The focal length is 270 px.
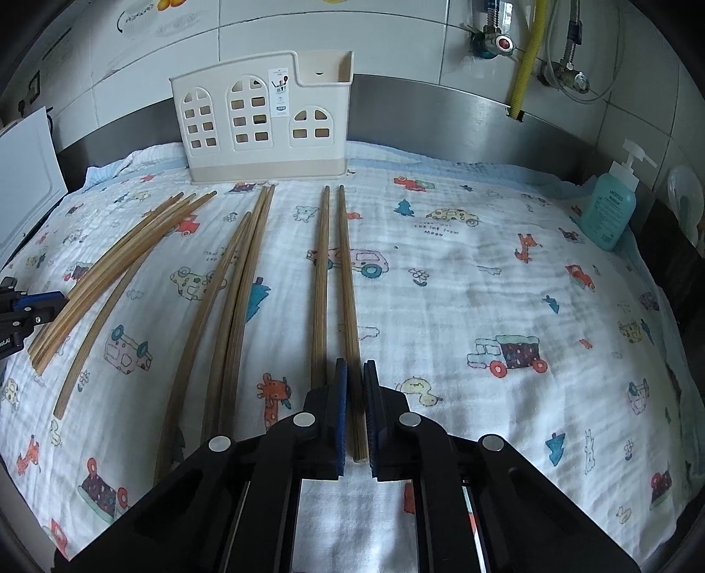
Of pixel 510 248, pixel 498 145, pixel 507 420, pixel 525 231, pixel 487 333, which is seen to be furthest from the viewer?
pixel 498 145

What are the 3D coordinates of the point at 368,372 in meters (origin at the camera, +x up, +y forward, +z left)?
(-0.031, 0.111, -0.007)

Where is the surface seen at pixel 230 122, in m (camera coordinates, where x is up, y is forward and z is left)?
(0.178, 0.210, 0.122)

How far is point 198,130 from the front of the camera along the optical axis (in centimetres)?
21.5

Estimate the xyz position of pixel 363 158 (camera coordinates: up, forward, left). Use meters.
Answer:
(0.187, 0.324, -0.016)

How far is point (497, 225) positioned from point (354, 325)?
0.598 feet

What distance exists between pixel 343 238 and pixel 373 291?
0.167ft

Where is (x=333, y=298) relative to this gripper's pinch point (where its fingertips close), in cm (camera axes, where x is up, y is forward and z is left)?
(3.7, 3.1, 1.2)

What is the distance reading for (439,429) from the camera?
0.242 ft

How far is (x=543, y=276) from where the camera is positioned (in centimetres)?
18.6

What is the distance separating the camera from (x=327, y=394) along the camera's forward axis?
94 millimetres

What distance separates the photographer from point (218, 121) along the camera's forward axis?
0.685 feet

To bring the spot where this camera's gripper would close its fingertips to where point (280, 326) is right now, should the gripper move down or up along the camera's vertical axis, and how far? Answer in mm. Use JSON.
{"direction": "up", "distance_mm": 22}

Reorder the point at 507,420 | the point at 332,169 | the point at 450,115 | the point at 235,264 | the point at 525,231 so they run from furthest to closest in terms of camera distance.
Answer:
the point at 450,115 → the point at 332,169 → the point at 525,231 → the point at 235,264 → the point at 507,420

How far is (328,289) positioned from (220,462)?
0.392 feet

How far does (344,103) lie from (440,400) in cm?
25.7

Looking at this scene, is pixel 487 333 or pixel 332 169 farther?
pixel 332 169

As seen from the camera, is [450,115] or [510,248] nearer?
[510,248]

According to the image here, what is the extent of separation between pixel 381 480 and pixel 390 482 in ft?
0.117

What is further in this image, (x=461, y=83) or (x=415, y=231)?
(x=461, y=83)

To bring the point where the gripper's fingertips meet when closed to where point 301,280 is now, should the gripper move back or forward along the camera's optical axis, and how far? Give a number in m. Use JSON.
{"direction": "forward", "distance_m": 0.039}

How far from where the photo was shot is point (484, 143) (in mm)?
323

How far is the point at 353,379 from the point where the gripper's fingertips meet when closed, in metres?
0.005

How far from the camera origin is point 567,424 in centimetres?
10.5

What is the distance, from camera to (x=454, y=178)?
11.70 inches

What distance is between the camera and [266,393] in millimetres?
119

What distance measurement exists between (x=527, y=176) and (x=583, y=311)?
0.284 m
